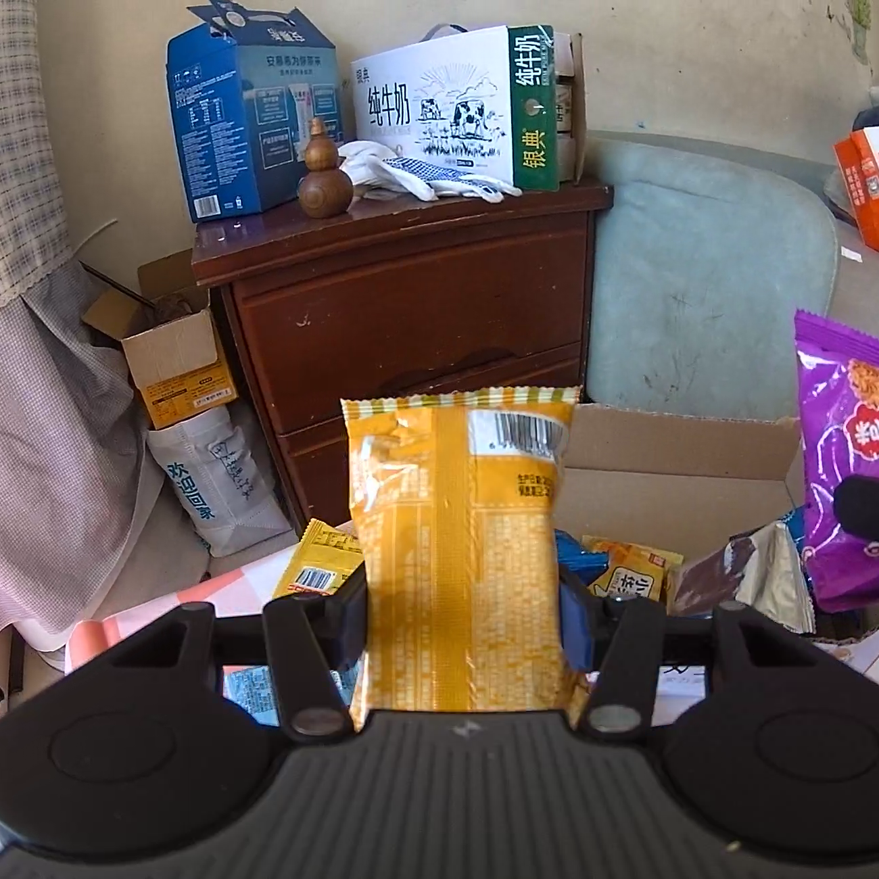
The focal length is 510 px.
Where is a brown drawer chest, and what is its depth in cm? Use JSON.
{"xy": [418, 318], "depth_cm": 54.3}
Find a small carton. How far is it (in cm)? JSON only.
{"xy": [175, 366], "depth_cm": 54.3}
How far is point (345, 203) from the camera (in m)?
0.45
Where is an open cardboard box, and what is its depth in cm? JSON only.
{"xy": [675, 450], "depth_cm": 36.4}
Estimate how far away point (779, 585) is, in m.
0.21
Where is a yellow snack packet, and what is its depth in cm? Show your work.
Location: (459, 541)
Opposite edges: (364, 552), (554, 548)
Span in pixels = √((554 − 364)² + (552 − 548)²) = 190 px
True span ≈ 5.2 cm
Distance = focal length × true span / span in pixels = 510 × 5.2 / 190 = 14.0 cm
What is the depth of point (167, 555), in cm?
65.1
